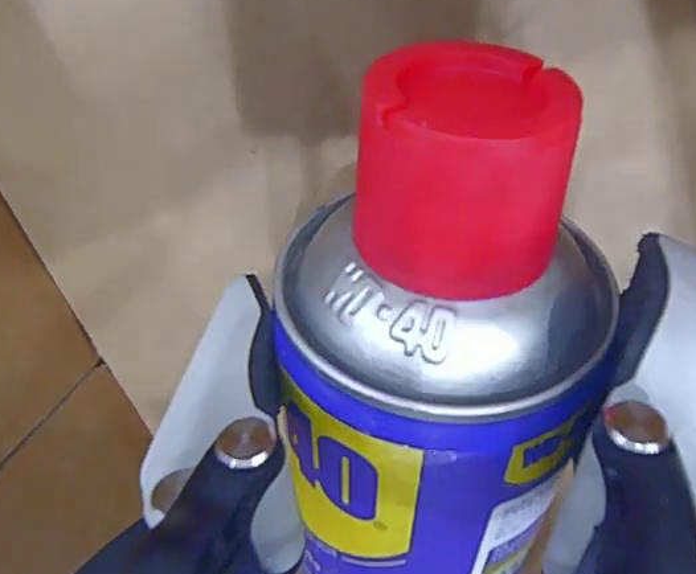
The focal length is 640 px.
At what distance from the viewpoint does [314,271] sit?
10.4cm

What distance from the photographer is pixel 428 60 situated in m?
0.091

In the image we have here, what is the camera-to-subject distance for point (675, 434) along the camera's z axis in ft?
0.271

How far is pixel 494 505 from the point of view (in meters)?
0.103

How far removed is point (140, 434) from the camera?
24.3cm

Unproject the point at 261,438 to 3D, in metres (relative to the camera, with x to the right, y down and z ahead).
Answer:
(-0.013, 0.022, 0.093)

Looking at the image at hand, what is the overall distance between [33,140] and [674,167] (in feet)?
0.636

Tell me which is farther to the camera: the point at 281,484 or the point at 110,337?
the point at 110,337

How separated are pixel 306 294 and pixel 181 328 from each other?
0.440 feet

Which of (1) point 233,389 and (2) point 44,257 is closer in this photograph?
(1) point 233,389

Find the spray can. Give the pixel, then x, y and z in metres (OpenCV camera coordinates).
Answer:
(381,521), at (0.005, 0.040, 0.108)

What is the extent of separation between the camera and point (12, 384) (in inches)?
7.84

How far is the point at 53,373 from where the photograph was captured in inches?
8.44

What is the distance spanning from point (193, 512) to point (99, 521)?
151 millimetres

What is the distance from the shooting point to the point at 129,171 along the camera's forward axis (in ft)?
0.667

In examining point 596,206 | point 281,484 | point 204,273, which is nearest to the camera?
point 281,484

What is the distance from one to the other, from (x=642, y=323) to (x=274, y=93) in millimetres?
129

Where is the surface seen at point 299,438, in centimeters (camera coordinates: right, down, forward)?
(-0.9, 2.6, 10.8)
